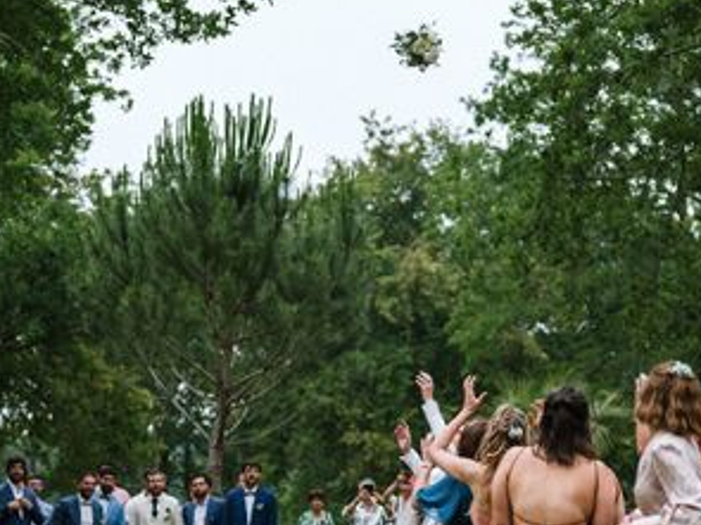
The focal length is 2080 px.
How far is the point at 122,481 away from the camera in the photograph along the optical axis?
53824 mm

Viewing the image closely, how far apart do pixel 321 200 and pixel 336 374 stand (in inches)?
1151

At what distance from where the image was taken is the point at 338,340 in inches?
1328

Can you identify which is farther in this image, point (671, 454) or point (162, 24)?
point (162, 24)

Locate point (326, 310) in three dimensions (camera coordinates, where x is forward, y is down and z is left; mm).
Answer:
(33030, 755, 377)

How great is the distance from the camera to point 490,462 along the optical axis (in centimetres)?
1120

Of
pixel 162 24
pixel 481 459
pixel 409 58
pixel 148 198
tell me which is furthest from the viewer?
pixel 148 198

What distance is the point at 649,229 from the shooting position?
101 feet

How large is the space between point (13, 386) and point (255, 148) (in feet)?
24.9

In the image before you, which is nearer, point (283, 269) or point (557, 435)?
point (557, 435)

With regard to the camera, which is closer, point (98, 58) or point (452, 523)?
point (452, 523)

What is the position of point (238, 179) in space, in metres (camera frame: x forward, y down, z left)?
(31.48, -1.25, 1.69)

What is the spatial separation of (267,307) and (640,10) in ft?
27.5

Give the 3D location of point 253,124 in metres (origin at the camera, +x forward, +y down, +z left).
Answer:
(31.51, -2.08, 1.47)

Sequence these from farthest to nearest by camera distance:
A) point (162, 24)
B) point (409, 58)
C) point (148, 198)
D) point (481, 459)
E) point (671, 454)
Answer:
point (148, 198) > point (409, 58) > point (162, 24) > point (481, 459) > point (671, 454)

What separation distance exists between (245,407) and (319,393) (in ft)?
98.1

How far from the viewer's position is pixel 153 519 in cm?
2543

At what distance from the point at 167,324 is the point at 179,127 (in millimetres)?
3194

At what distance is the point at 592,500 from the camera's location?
9.37 meters

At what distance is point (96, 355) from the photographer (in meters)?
39.0

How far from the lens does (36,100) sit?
72.4ft

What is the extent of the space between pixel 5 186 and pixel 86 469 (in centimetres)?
1682

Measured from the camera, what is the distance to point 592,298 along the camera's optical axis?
53399mm
